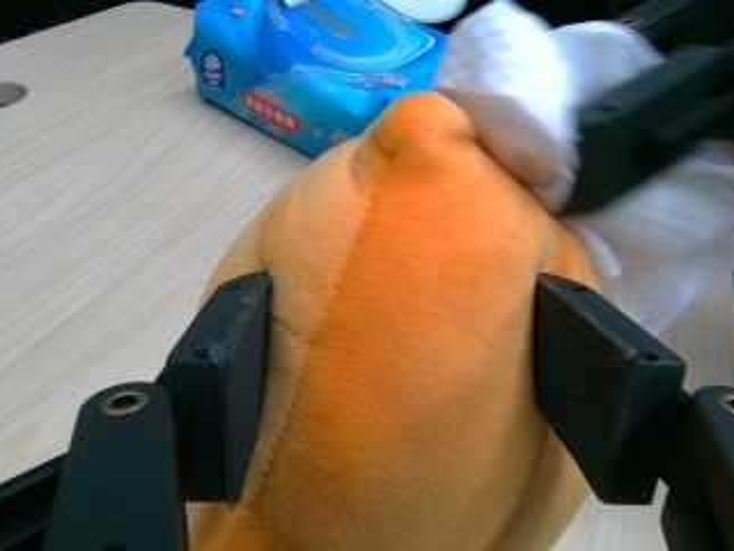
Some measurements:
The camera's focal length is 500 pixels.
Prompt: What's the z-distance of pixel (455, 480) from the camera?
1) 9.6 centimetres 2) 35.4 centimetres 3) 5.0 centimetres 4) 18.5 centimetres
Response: 1

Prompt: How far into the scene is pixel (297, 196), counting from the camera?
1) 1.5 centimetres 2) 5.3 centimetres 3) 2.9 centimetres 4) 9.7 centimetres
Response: 4

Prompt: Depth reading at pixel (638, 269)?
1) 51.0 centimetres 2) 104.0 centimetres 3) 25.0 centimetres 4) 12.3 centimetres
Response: 4

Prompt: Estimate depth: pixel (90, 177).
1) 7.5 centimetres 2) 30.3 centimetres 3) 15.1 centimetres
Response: 2

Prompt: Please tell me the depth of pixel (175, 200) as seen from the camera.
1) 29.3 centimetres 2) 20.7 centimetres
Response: 1

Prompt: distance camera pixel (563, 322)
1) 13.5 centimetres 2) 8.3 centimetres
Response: 2

